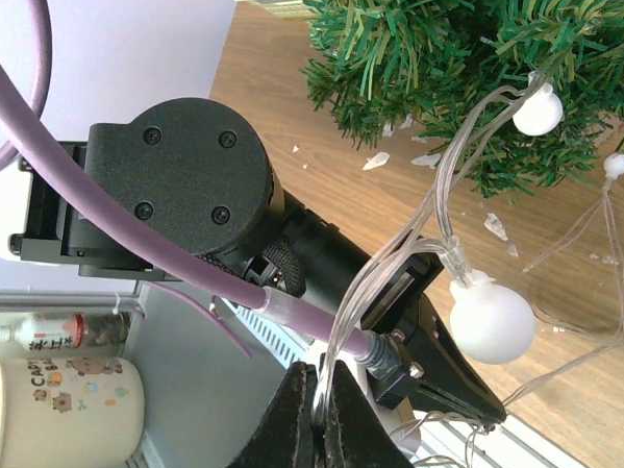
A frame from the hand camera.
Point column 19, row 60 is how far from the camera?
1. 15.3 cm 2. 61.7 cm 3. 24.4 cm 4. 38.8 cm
2. 61.7 cm

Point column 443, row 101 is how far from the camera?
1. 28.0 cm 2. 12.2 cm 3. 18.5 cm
3. 18.5 cm

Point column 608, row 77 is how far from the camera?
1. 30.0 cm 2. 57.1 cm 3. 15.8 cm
3. 15.8 cm

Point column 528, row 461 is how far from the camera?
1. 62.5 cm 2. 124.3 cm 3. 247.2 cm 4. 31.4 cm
4. 31.4 cm

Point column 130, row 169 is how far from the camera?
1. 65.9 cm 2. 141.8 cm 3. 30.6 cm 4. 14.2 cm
4. 14.2 cm

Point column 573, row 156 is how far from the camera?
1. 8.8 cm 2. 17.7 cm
2. 17.7 cm

